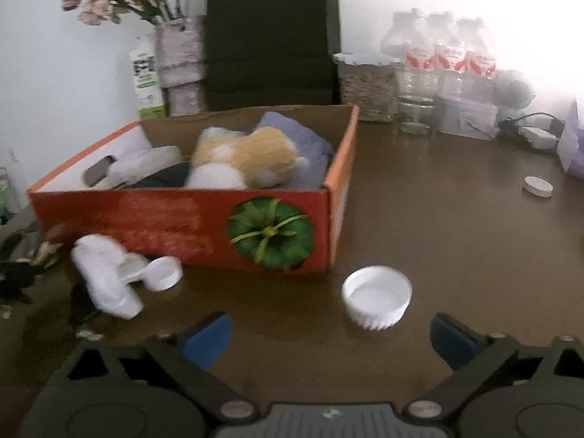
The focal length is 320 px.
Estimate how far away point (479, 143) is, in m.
0.481
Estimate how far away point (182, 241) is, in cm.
21.9
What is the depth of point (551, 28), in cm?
44.1
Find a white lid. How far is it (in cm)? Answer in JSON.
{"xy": [377, 297], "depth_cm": 19.3}
